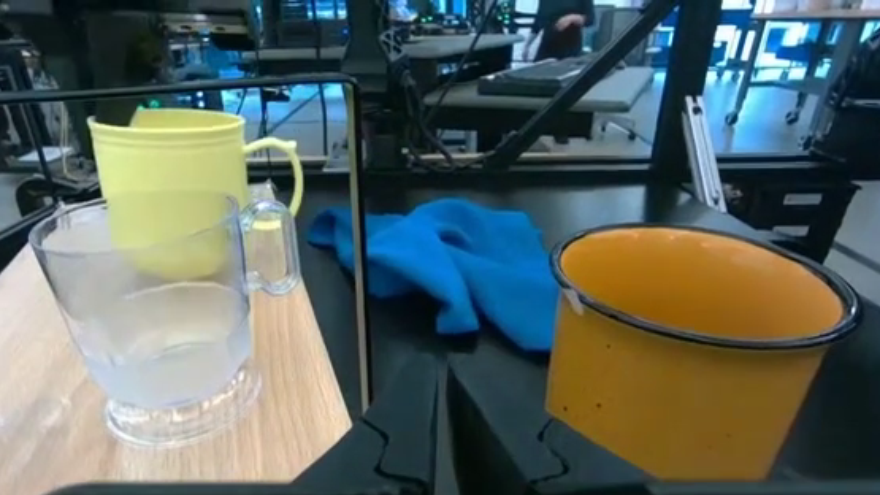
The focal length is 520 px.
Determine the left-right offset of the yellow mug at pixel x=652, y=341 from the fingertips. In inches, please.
Close to 3.3 inches to the right.
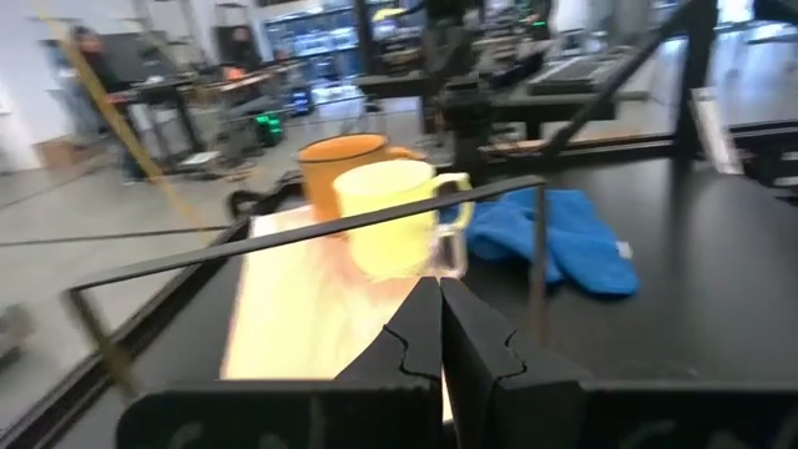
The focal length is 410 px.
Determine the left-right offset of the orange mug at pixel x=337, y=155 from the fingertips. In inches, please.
Close to 3.4 inches to the left.
